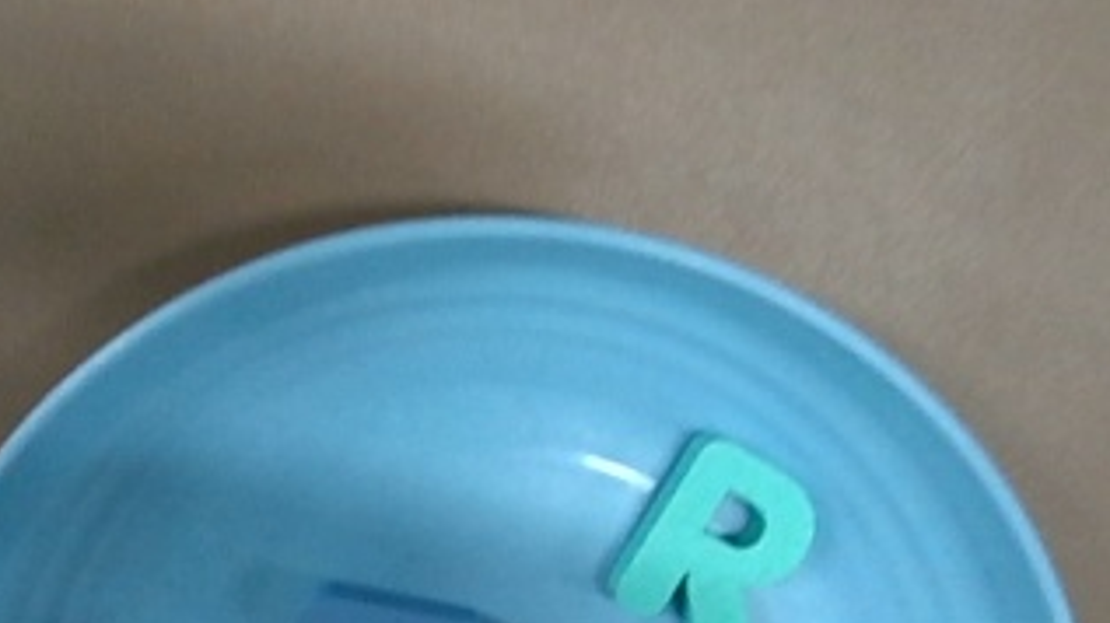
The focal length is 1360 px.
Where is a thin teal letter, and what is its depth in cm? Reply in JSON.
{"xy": [670, 554], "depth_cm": 22.5}
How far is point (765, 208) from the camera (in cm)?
23.0
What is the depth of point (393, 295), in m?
0.218
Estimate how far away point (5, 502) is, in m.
0.212
